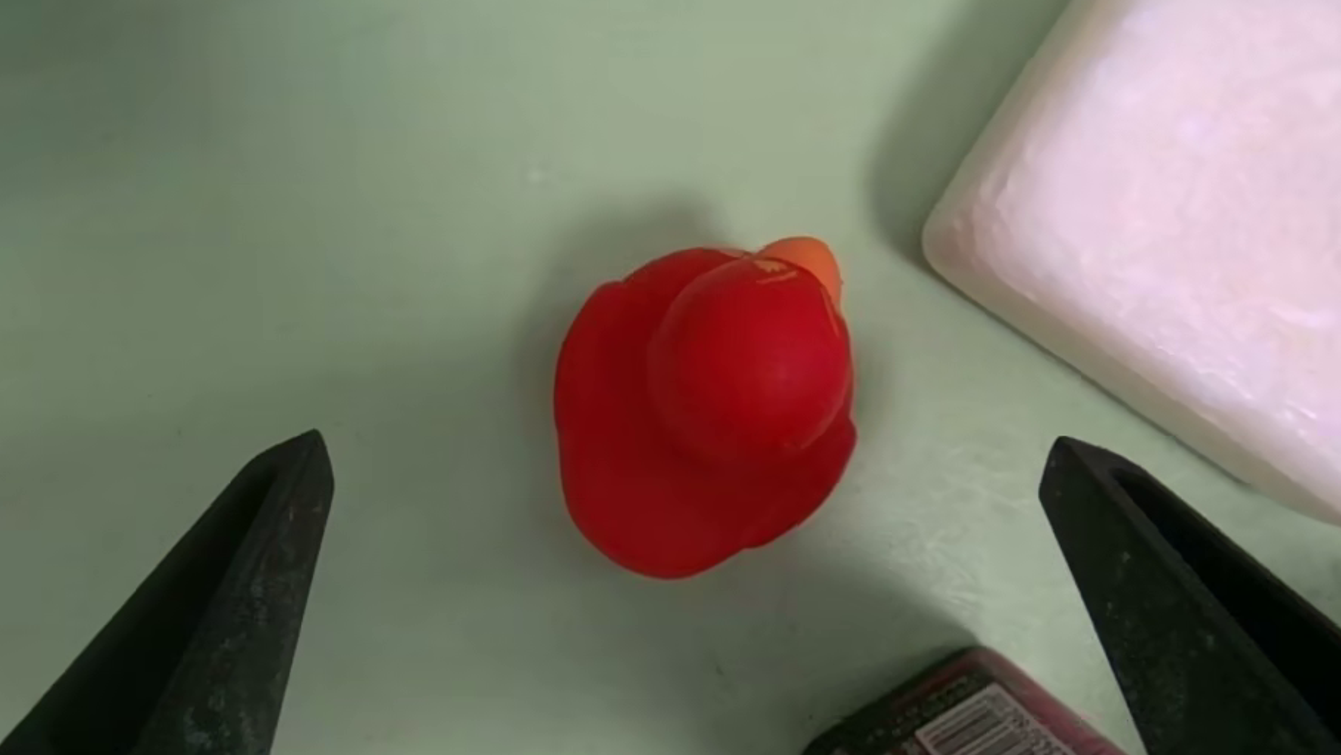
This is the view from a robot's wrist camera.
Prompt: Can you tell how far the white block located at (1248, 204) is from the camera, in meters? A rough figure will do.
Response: roughly 0.13 m

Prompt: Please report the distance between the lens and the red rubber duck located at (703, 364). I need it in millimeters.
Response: roughly 119 mm

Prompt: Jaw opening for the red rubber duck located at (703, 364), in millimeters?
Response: roughly 42 mm

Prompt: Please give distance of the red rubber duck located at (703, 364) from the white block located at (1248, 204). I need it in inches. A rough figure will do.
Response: roughly 3 in

